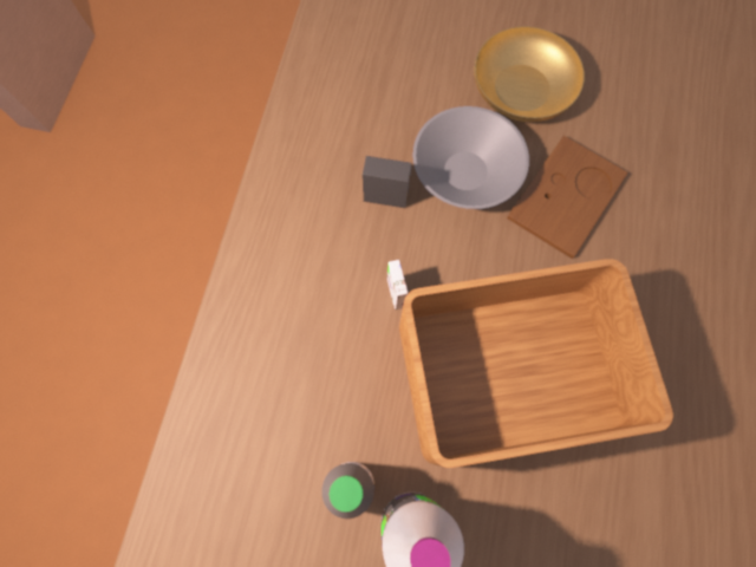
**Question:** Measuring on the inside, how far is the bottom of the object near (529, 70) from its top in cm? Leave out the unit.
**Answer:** 3.6

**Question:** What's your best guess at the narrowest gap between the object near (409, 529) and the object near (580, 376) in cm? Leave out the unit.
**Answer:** 3.4

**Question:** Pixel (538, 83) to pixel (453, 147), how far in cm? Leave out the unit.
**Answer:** 16.9

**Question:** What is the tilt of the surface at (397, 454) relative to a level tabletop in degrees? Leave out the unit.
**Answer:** 0

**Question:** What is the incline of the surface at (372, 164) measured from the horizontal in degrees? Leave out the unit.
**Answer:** 0

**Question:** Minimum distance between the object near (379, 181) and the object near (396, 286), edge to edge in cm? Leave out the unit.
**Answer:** 9.7

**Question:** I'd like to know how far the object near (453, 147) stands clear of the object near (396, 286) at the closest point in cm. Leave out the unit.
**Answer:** 10.5

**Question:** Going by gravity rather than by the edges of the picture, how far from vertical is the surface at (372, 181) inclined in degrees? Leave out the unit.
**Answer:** 2

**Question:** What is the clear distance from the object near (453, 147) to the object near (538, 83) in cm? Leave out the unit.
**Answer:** 1.2

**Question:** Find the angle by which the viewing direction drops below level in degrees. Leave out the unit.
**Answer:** 73

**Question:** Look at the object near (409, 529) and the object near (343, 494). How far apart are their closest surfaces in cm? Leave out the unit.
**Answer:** 1.9

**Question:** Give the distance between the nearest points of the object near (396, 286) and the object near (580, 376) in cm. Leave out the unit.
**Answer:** 1.0

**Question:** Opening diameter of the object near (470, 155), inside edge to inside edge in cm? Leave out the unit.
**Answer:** 14.2

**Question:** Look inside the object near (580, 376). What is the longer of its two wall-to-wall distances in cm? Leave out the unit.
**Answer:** 23.0

